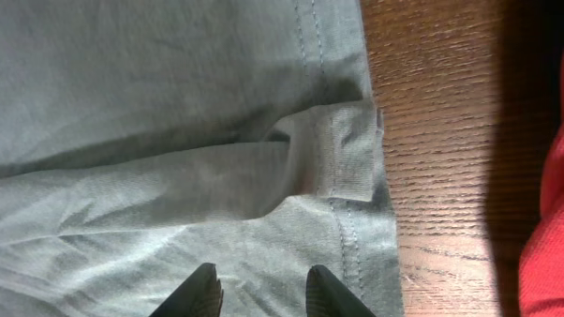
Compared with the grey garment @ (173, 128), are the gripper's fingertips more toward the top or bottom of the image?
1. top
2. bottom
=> 2
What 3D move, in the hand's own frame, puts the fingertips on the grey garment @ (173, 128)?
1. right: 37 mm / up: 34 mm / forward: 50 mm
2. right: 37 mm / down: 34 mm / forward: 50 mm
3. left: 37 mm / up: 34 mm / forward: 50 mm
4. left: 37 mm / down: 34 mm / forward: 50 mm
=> 3
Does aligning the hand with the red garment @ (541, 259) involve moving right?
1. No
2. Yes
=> 2
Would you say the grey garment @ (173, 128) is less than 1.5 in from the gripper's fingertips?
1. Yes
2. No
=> 2
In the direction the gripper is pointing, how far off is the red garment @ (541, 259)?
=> 7 mm
